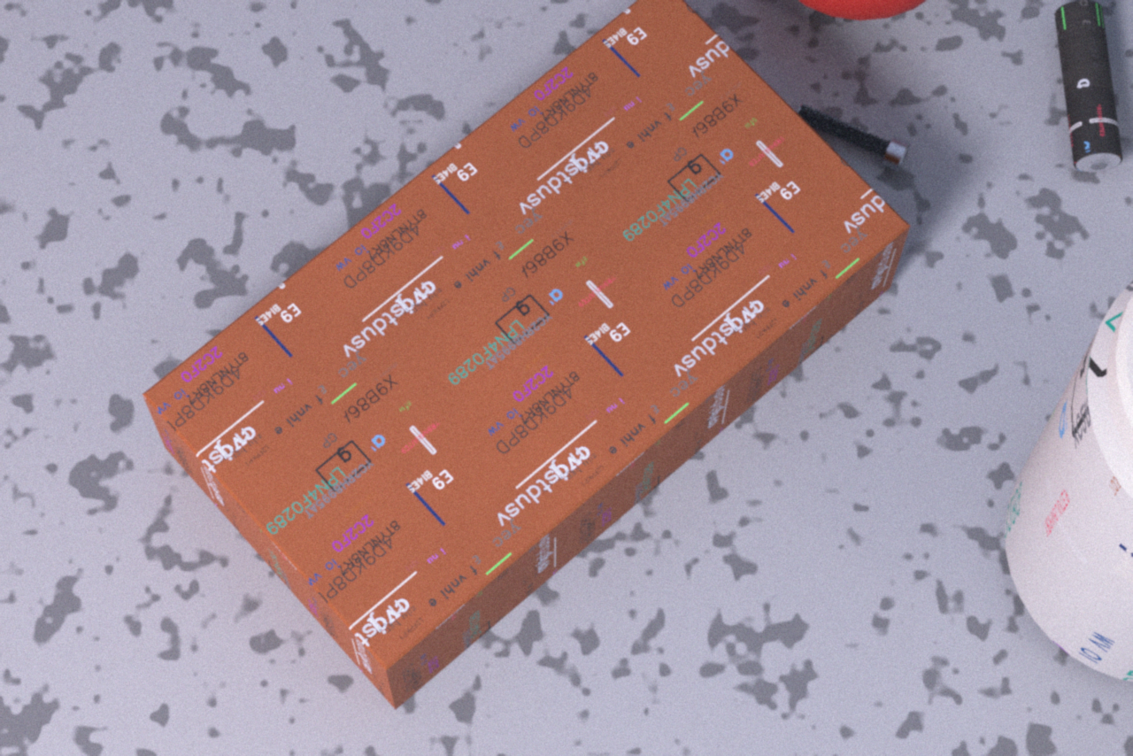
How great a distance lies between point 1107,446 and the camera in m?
0.63

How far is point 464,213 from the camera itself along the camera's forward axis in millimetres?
737

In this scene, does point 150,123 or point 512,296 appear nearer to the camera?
point 512,296

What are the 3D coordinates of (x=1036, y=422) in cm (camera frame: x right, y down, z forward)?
(13.4, 1.3, 76.8)

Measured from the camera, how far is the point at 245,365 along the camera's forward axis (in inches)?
28.42

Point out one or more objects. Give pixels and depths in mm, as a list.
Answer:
- battery (1088, 86): 788 mm

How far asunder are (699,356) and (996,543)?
0.344ft

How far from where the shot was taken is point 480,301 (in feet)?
2.39

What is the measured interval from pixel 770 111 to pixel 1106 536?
0.16 meters

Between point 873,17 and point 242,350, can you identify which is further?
point 873,17

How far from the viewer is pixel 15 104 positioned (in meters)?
0.80

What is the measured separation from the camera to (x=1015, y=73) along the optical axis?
2.642ft

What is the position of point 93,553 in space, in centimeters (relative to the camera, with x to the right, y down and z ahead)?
(-13.2, 4.9, 75.3)

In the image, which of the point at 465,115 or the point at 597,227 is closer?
the point at 597,227

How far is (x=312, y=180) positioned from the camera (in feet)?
2.60

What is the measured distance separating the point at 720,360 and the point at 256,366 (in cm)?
12.5

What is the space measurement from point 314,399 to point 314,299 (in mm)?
29

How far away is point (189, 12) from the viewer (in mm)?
810
